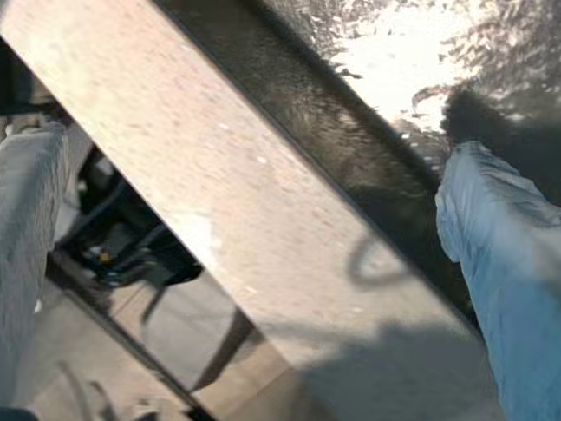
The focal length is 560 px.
**Question:** Find the depth of the surface at (290, 12). [cm] Digits only.
**Answer:** 55.4

**Question:** How far into the scene is the surface at (141, 62), counting from the camera? [cm] Digits only.
**Answer:** 35.7

**Question:** The surface at (346, 243) nearer to the lens than the wet sink floor at pixel (512, 0)? (yes/no)
**Answer:** Yes

**Question:** Tell me the distance from the camera to the surface at (421, 366). [cm] Digits only.
**Answer:** 35.1

**Question:** How much deeper does the surface at (544, 74) sit in the image than the surface at (253, 202)? [cm] Digits only.
**Answer:** 16.1

**Question:** From the wet sink floor at pixel (512, 0), how far is the surface at (346, 243)? [cm] Digits only.
**Answer:** 30.7

